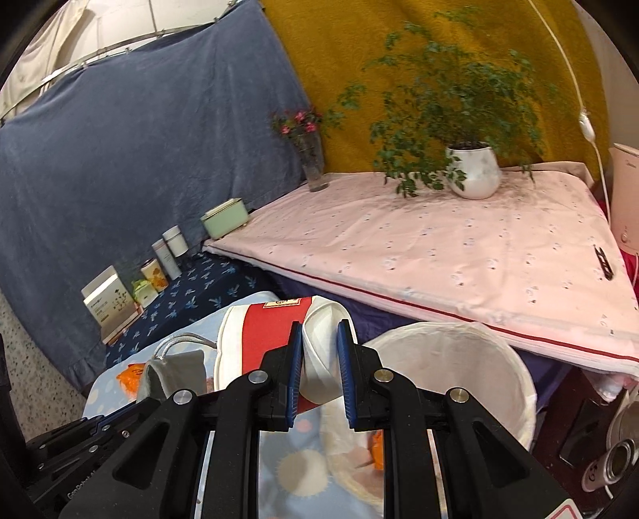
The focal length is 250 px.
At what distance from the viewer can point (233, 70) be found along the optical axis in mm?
865

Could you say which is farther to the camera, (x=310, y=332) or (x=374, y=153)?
(x=374, y=153)

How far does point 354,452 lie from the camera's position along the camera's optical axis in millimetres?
213

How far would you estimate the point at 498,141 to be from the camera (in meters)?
0.359

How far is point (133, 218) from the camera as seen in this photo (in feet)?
2.725

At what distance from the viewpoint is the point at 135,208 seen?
2.721ft

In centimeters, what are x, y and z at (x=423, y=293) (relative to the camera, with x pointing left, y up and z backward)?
(-15.1, -3.7, -34.4)

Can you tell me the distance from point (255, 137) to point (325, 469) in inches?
49.84

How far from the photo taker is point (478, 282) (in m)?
0.319

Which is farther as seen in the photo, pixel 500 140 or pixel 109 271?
pixel 109 271

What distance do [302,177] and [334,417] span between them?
1.262m

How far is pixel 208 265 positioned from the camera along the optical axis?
0.991m

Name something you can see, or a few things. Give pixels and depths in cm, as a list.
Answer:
- green box (225, 217): 95.7 cm
- white bin (460, 379): 32.3 cm
- flower vase (313, 159): 111.1 cm
- pink-covered ledge (460, 248): 40.6 cm
- potted plant (473, 171): 49.5 cm

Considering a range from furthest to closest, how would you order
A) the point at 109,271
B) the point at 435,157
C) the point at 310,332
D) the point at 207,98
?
the point at 207,98, the point at 109,271, the point at 435,157, the point at 310,332

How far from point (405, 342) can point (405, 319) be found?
0.061 meters

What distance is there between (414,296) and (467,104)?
0.449m

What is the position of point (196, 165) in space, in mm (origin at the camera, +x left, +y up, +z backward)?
(567, 468, -955)

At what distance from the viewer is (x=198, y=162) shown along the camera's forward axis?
95.8 centimetres
